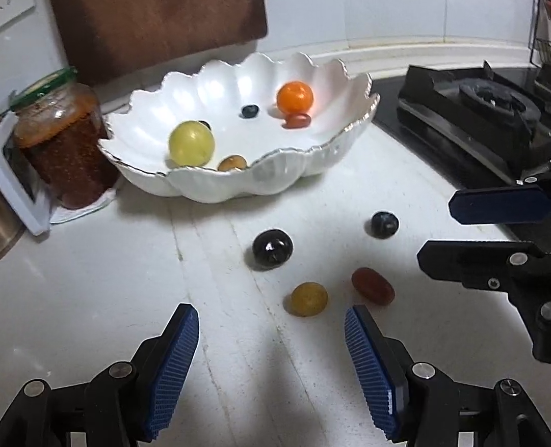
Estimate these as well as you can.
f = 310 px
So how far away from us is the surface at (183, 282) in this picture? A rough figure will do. ~22 cm
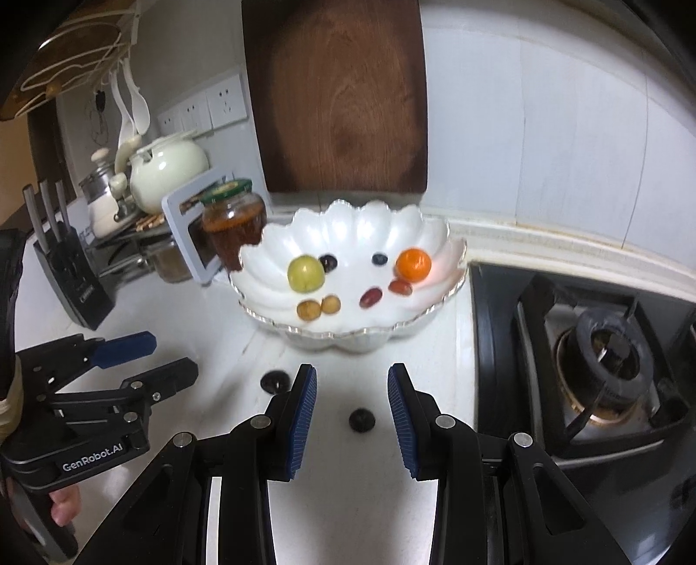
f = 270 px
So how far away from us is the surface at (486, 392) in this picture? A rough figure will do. ~22 cm
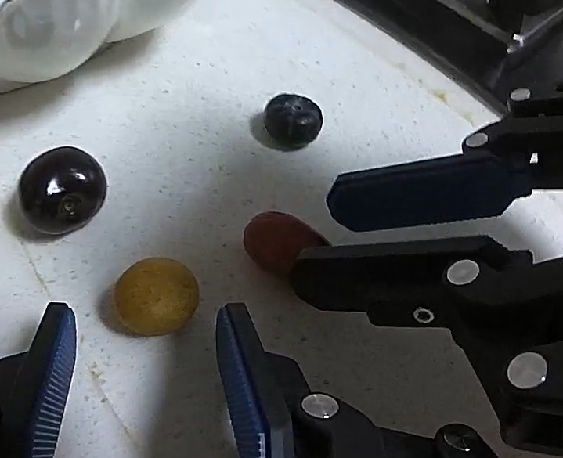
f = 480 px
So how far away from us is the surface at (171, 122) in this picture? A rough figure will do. ~18 cm
